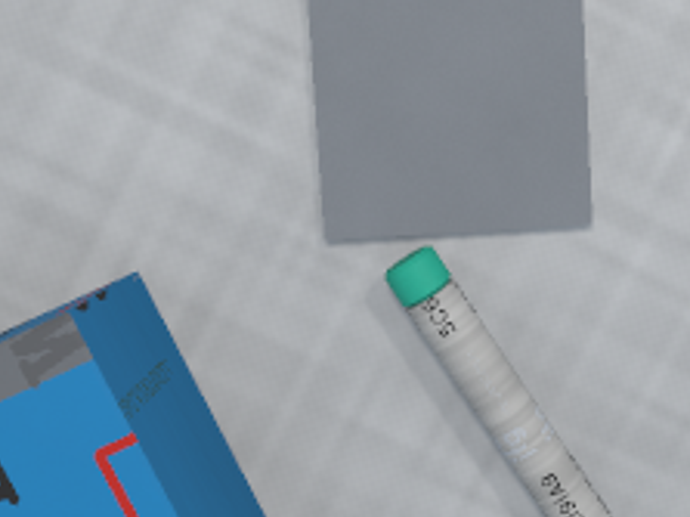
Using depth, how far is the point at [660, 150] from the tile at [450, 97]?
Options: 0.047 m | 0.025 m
0.047 m
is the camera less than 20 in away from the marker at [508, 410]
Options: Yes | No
Yes
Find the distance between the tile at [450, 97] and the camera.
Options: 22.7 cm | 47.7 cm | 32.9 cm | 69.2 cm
22.7 cm
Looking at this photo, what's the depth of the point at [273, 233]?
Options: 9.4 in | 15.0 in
9.4 in
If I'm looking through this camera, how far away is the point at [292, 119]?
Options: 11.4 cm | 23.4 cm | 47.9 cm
23.4 cm
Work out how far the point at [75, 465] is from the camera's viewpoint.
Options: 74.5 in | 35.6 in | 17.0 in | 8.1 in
8.1 in
